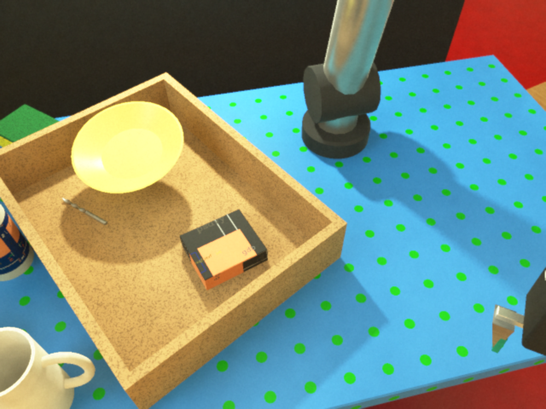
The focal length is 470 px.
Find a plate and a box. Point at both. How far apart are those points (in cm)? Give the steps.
Plate: at (127, 146), depth ≈ 66.3 cm
Box: at (223, 249), depth ≈ 59.4 cm
Difference in the image plane ≈ 19.9 cm
Depth difference = 66.3 - 59.4 = 6.9 cm
Total distance = √(difference in the image plane² + depth difference²) = √(19.9² + 6.9²) = 21.1 cm
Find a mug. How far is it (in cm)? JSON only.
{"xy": [39, 374], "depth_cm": 43.5}
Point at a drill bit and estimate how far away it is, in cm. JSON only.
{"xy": [86, 212], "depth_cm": 65.7}
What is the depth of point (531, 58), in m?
2.100
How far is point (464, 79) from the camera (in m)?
0.862
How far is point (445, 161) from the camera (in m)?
0.730
